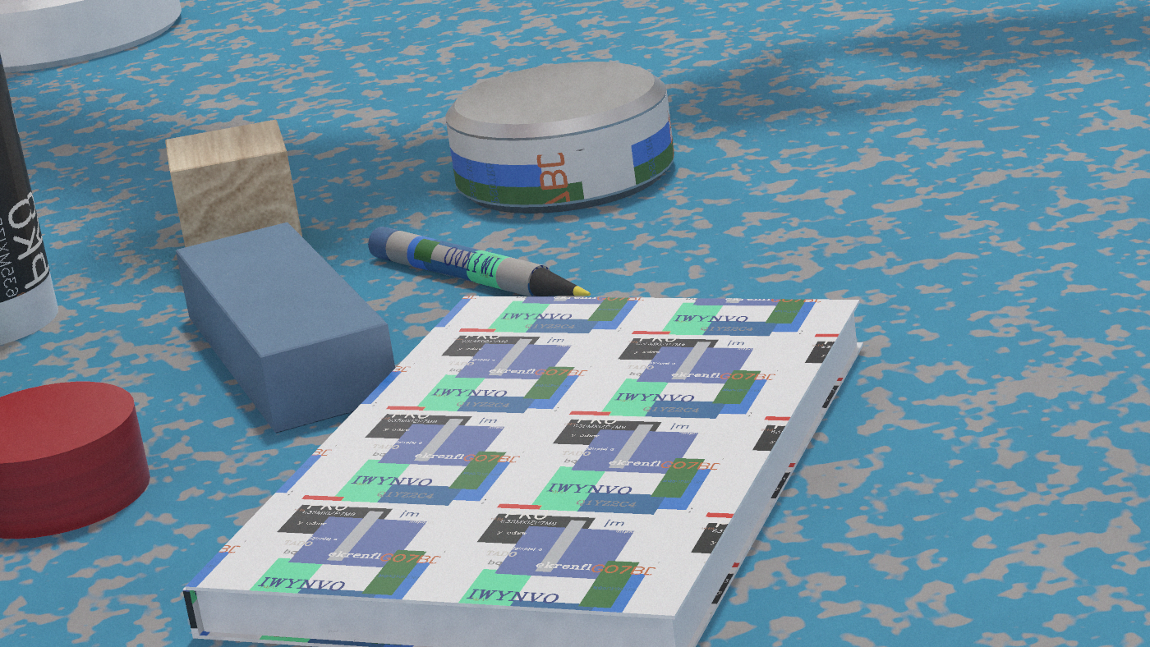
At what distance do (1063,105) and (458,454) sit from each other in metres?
0.365

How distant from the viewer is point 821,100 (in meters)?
0.959

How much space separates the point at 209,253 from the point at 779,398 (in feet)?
0.775

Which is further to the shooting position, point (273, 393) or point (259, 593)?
point (273, 393)

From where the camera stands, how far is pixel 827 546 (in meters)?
0.605

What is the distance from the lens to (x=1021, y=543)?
23.36 inches

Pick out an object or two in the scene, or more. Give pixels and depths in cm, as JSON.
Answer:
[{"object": "can", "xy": [560, 137], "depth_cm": 85.8}, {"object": "block", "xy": [232, 181], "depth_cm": 84.6}]

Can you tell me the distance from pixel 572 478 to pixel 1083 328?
182 mm

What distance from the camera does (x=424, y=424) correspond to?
0.672 m

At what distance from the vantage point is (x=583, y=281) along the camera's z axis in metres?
0.804

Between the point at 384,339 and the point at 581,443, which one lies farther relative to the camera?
the point at 384,339

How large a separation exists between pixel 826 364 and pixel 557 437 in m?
0.088

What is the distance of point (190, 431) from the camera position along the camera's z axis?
0.728 metres

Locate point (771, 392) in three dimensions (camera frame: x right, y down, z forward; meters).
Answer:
(0.055, 0.020, 0.661)

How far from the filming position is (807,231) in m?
0.821

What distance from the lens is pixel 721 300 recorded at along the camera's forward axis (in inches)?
28.77

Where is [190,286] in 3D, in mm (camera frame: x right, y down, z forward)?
(-131, -12, 800)

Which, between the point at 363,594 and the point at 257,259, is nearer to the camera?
the point at 363,594
